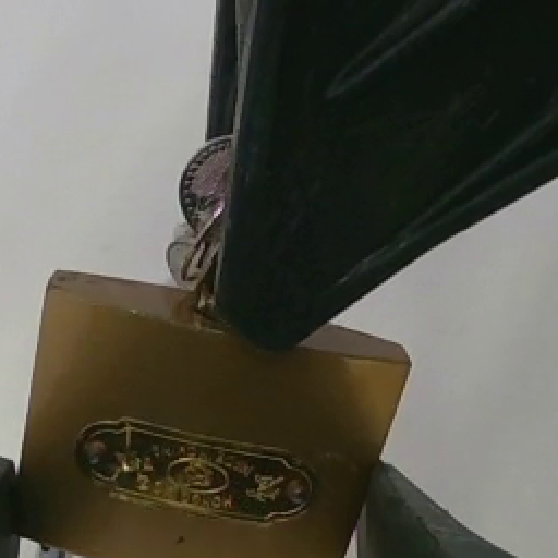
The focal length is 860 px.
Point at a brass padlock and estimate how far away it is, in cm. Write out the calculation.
Pixel: (192, 454)
Edges: (30, 400), (368, 478)
Apparent span = sqrt((368 - 30)**2 + (478 - 400)**2) = 347 px
Actual span ~ 5.4 cm
Depth = focal length * actual span / apparent span = 860 * 5.4 / 347 = 13.4 cm
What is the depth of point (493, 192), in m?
0.106
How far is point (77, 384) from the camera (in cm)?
13.0
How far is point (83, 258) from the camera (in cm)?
42.2
